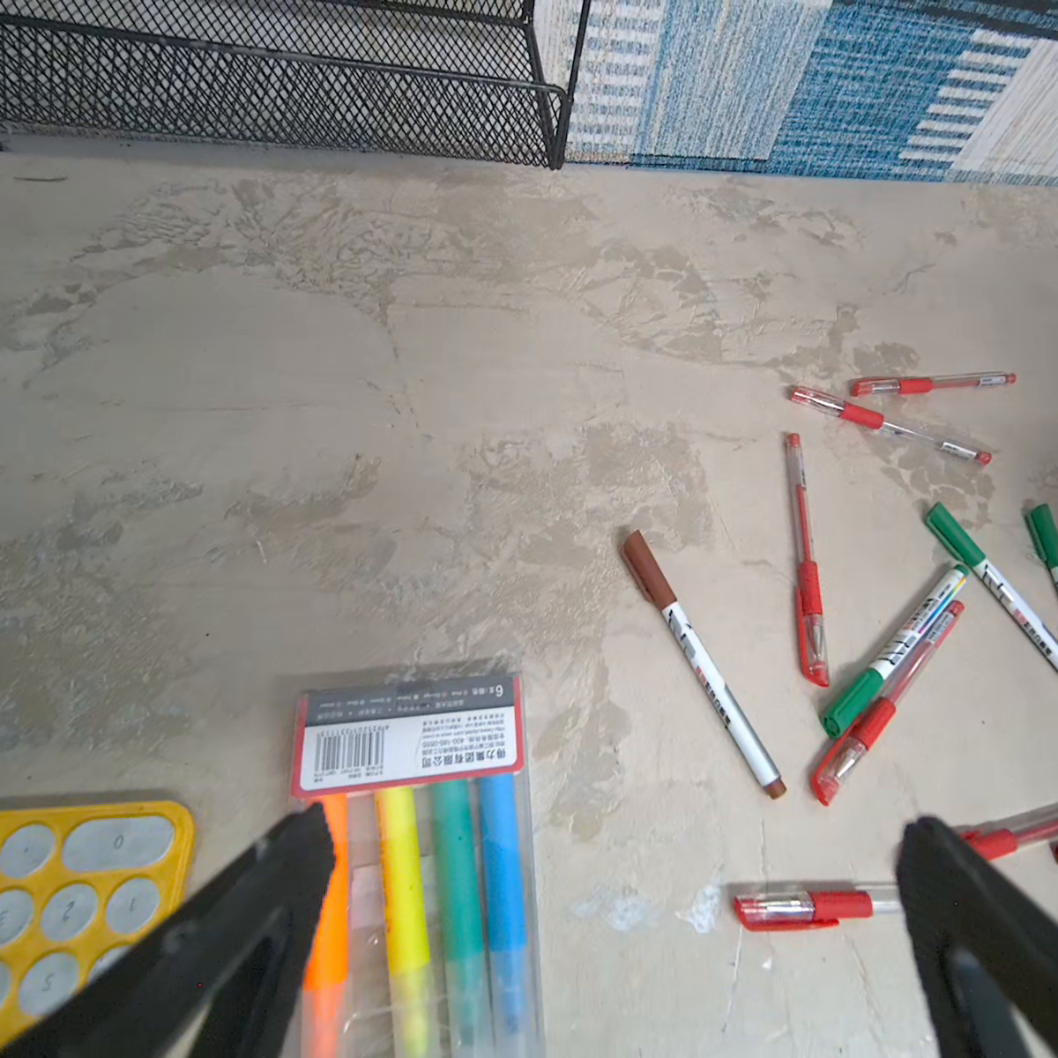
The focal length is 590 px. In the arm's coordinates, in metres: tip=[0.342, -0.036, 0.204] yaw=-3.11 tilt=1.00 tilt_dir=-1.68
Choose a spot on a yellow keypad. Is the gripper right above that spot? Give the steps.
Yellow keypad: at (41, 907)
Going straight down, the gripper lands at: (529, 862)
Offset right in the image ≈ -0.168 m
Offset up in the image ≈ -0.013 m
Image right, in the arm's axes = (cos(yaw), sin(yaw)) = (cos(-3.11), sin(-3.11)) = (-1.000, -0.032)
Image up, in the arm's axes = (-sin(yaw), cos(yaw)) = (0.032, -1.000)
Move = offset right * image right + offset up * image up = -0.168 * (-1.000, -0.032) + (-0.013) * (0.032, -1.000) = (0.168, 0.018) m
Goal = tip + move = (0.342, -0.036) + (0.168, 0.018) = (0.510, -0.018) m
Length of the move = sqrt(0.168^2 + 0.018^2) = 0.169 m
Lined up (within 0.02 m)? 0.169 >= 0.02, so no
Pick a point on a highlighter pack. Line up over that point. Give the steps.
Highlighter pack: at (433, 879)
Going straight down, the gripper lands at: (529, 862)
Offset right in the image ≈ -0.038 m
Offset up in the image ≈ -0.006 m
Image right, in the arm's axes = (cos(yaw), sin(yaw)) = (cos(-3.11), sin(-3.11)) = (-1.000, -0.032)
Image up, in the arm's axes = (-sin(yaw), cos(yaw)) = (0.032, -1.000)
Move = offset right * image right + offset up * image up = -0.038 * (-1.000, -0.032) + (-0.006) * (0.032, -1.000) = (0.038, 0.007) m
Goal = tip + move = (0.342, -0.036) + (0.038, 0.007) = (0.380, -0.029) m
Length of the move = sqrt(0.038^2 + 0.007^2) = 0.039 m
Lined up before moving (within 0.02 m)? 0.039 >= 0.02, so no
